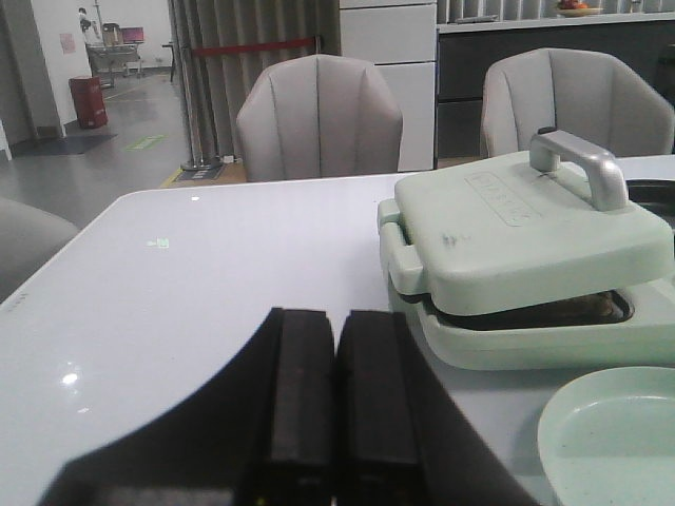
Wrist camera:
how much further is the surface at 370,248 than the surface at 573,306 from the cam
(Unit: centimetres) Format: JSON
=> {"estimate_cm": 27.7}
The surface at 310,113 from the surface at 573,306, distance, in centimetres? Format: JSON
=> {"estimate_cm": 132.2}
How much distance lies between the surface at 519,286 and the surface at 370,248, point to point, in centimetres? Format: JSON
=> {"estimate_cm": 30.8}
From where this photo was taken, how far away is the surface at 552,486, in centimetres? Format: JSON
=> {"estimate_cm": 29.1}
